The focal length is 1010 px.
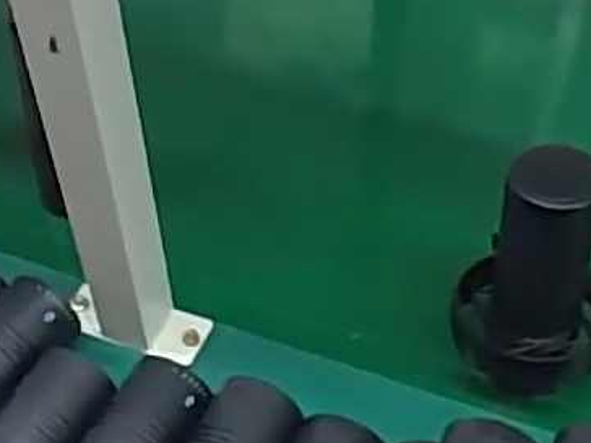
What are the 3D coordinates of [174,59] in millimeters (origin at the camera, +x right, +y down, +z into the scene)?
(-118, -158, 989)

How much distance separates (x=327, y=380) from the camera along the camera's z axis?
26.33 inches

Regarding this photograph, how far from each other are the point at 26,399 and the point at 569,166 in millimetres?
337

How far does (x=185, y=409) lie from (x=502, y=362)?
194mm

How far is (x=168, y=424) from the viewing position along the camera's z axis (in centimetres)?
57.2

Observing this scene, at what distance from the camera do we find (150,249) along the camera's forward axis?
642 millimetres

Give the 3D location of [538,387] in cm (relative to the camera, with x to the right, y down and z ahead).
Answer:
(15.1, 10.3, 62.6)

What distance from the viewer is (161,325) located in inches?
26.69

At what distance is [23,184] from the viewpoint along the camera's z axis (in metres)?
0.796

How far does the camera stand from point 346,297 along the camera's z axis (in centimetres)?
75.4

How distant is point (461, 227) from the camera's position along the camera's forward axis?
2.490 ft

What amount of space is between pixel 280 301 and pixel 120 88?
0.876 ft

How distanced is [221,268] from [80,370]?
0.649ft

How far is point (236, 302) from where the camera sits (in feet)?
2.520

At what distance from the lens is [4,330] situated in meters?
0.623

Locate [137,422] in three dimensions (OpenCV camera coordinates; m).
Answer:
(-0.089, 0.114, 0.569)

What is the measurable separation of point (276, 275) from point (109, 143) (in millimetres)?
251
